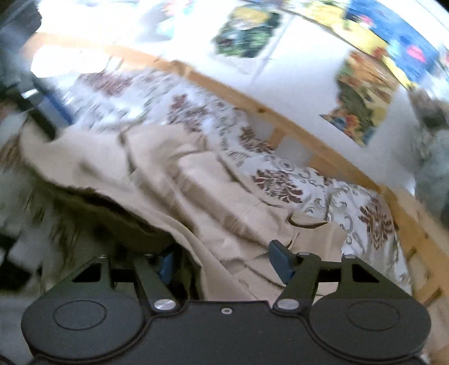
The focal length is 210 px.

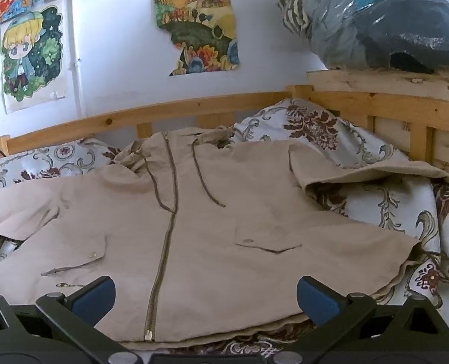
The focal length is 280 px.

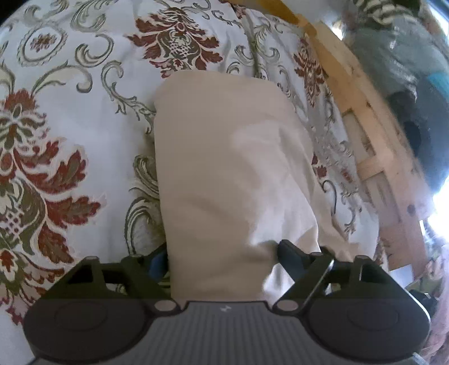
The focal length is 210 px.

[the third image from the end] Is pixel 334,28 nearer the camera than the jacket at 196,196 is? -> no
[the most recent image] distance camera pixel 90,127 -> 6.0 inches
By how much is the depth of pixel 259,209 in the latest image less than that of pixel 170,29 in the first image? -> 23.3 inches
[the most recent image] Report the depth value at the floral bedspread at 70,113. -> 5.5 inches
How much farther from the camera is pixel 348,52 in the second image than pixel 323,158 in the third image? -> 6.9 inches
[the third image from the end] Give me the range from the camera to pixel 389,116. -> 25.9 inches
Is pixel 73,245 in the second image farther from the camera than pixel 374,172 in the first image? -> no
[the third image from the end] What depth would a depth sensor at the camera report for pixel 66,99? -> 13.0 inches
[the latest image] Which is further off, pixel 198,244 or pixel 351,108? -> pixel 351,108
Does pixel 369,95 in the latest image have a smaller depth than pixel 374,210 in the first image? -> yes
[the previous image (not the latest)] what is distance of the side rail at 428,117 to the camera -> 17.0 inches
